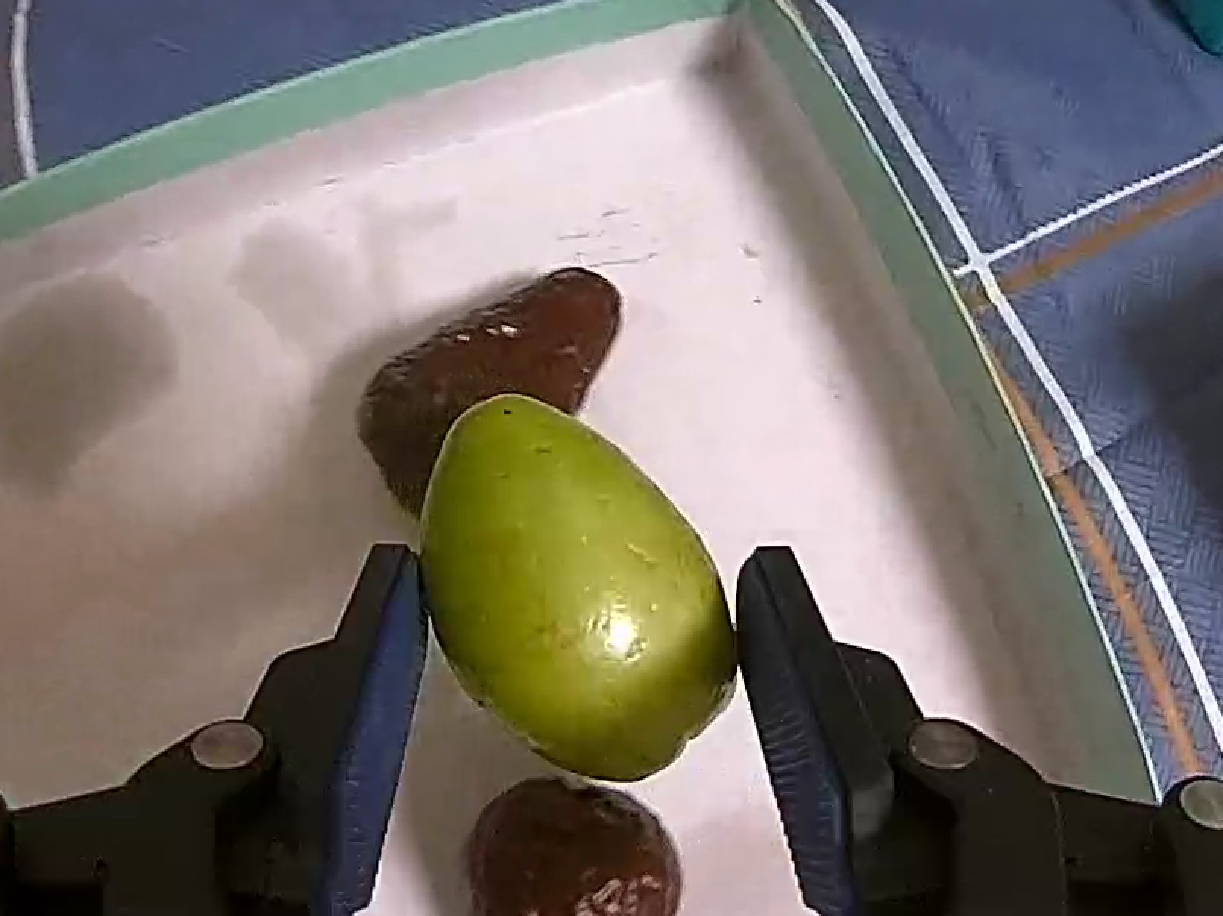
1. please estimate depth for the tray @ (75, 410)
[m] Leave out the unit.
0.184
2. Before I do anything, I need to know how wide the green fruit @ (572, 593) is. [m] Leave out the unit.
0.047
